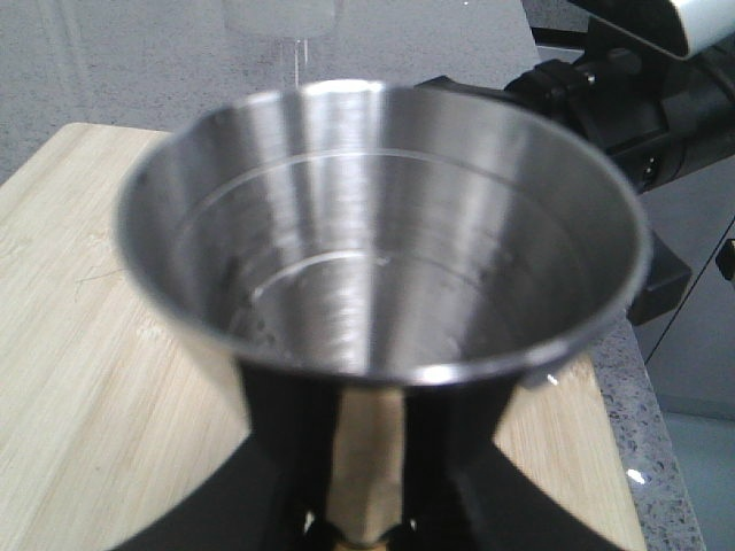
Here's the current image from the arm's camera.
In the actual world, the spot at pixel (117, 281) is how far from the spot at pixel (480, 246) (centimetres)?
19.1 cm

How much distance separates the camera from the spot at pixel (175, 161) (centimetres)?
7.9 cm

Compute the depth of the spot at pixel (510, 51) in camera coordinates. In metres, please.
0.537 m

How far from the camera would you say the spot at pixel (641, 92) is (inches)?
9.3 in

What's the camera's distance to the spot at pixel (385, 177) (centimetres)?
10.1 cm

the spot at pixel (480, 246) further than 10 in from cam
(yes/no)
no

